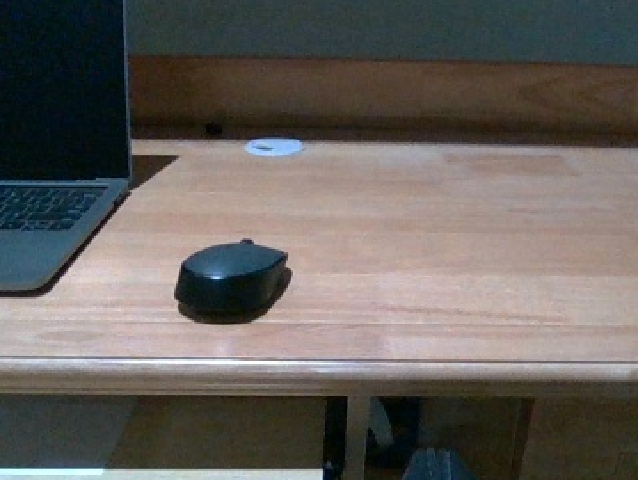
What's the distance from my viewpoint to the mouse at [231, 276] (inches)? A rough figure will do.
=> 17 inches, roughly.
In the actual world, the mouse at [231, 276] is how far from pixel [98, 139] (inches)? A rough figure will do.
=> Around 11 inches.
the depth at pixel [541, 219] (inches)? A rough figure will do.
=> I'd say 23 inches.
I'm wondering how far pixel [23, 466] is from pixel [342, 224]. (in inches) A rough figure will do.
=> I get 12 inches.
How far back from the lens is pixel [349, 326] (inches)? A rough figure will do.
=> Roughly 17 inches from the viewpoint.
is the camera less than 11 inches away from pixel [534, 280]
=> no
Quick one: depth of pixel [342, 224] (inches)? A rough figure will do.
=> 23 inches from the camera.
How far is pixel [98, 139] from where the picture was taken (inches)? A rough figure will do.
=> Depth: 26 inches.
